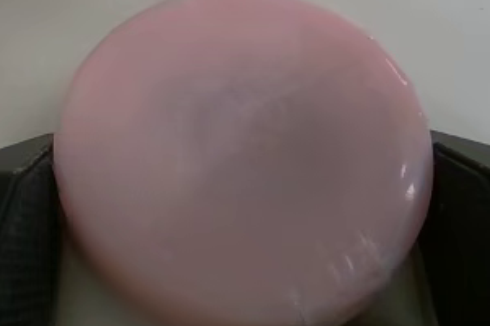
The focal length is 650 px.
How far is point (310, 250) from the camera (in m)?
0.078
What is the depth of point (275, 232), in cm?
7.8
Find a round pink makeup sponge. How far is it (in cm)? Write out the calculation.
Pixel: (241, 168)
Opposite edges: (95, 49), (390, 275)
Size in pixels = sqrt((390 - 95)^2 + (275 - 49)^2) = 372 px
Real size: about 4.9 cm
Depth = focal length * real size / size in pixels = 650 * 4.9 / 372 = 8.6 cm
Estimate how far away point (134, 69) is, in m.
0.089
